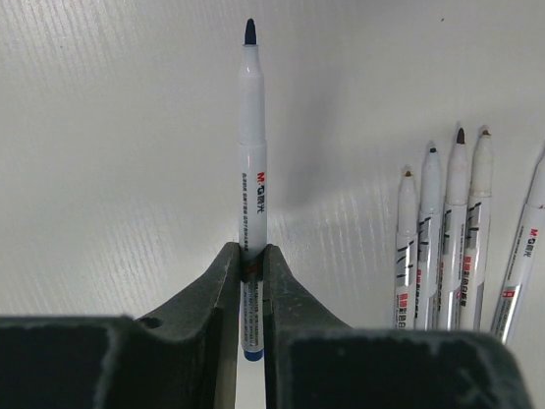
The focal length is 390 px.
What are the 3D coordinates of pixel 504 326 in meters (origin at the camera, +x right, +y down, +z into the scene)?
(0.126, 0.067, 0.208)

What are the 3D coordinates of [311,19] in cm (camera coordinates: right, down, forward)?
(1.7, -7.8, 16.1)

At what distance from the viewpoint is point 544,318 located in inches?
8.42

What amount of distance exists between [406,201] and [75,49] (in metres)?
0.163

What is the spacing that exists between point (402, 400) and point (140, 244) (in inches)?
6.89

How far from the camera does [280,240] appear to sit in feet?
0.626

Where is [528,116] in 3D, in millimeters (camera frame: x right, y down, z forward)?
(119, -41, 178)

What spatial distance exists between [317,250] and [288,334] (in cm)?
16.0

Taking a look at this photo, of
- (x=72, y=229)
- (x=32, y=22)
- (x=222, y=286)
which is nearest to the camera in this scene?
(x=222, y=286)

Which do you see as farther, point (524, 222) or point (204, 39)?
point (524, 222)

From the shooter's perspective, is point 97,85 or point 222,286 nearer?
point 222,286

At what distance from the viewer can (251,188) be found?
5.01 inches

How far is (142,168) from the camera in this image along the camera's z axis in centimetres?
17.7

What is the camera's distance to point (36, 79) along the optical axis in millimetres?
163

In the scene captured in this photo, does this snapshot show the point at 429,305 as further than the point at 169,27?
Yes

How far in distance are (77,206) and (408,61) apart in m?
0.166

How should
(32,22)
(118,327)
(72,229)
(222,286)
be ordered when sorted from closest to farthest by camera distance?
1. (118,327)
2. (222,286)
3. (32,22)
4. (72,229)

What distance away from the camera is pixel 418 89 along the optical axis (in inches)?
6.76

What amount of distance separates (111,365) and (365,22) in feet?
0.549

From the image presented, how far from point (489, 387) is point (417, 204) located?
16.6 cm

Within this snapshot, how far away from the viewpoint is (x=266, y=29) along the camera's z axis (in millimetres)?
161

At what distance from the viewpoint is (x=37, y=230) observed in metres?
0.184

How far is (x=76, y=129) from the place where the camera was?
6.69 inches
